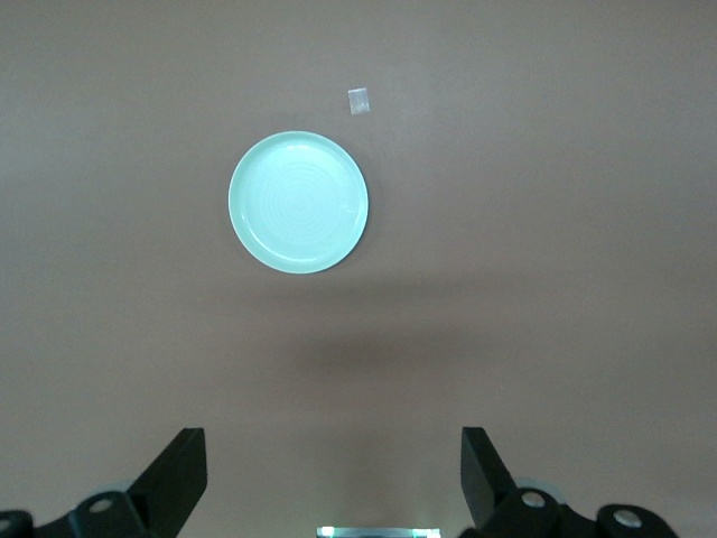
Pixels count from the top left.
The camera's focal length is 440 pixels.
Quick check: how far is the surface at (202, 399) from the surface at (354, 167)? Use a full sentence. The estimated distance from the surface at (354, 167) to the surface at (202, 399) is 410 millimetres.
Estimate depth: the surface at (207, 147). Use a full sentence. The picture puts the surface at (207, 147) at a depth of 575 millimetres.
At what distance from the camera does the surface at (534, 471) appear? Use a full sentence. The distance from the camera to the surface at (534, 471) is 647 millimetres.
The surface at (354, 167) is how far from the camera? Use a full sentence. The surface at (354, 167) lies at roughly 560 millimetres from the camera.
